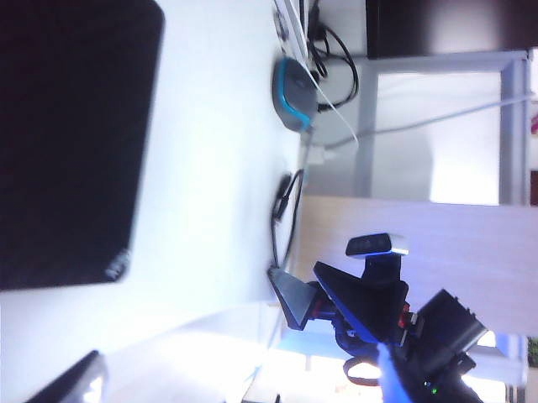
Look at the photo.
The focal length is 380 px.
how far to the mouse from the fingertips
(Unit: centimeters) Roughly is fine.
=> 36
